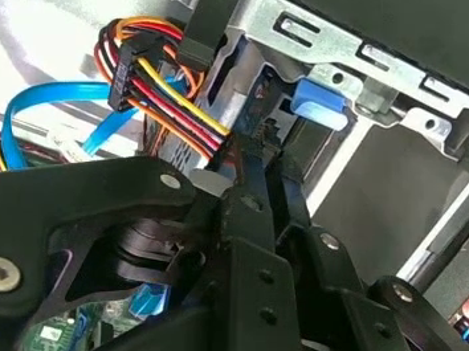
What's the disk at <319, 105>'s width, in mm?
The breadth of the disk at <319, 105> is about 10 mm.

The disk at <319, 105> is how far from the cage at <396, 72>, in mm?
The actual distance between the cage at <396, 72> and the disk at <319, 105> is close to 23 mm.

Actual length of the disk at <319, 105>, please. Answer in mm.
The object referred to as the disk at <319, 105> is roughly 17 mm long.

